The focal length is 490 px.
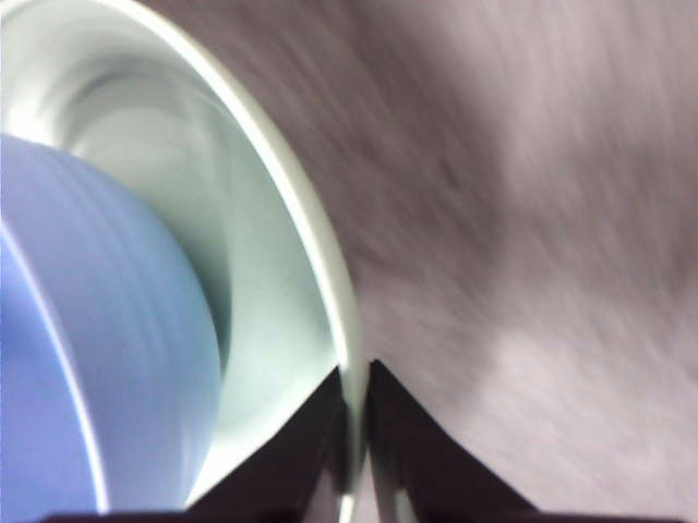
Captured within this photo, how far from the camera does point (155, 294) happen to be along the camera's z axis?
4.53 inches

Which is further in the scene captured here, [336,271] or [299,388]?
[299,388]

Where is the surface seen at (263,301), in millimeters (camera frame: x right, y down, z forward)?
(-28, 12, 148)

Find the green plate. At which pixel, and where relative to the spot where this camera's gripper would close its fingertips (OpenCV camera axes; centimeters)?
[277,272], offset (-2.4, -2.6, 2.0)

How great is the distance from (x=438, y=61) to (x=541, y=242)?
5.4cm

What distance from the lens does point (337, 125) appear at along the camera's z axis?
14.9cm

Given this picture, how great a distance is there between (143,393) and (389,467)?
5.5 cm

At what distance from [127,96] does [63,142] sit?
1.46 inches

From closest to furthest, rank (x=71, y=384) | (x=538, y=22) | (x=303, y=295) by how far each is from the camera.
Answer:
(x=71, y=384) < (x=538, y=22) < (x=303, y=295)

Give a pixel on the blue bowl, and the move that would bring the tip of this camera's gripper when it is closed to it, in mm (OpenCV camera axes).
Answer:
[88, 360], offset (-53, -10, -27)

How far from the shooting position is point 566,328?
0.423ft

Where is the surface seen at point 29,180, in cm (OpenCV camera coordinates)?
(-6.8, -1.7, 10.3)

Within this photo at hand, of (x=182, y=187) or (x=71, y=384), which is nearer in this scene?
(x=71, y=384)

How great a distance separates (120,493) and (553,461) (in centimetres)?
11.1

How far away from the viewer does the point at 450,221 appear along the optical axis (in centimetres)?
13.8

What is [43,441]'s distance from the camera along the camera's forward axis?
0.557ft

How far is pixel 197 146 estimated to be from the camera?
147 mm

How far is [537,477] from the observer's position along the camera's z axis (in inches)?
5.62

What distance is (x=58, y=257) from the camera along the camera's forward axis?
0.098m
